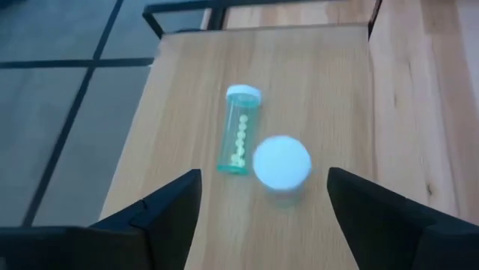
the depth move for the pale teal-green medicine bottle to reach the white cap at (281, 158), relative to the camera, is closer
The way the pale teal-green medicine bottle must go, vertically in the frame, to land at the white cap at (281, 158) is down.
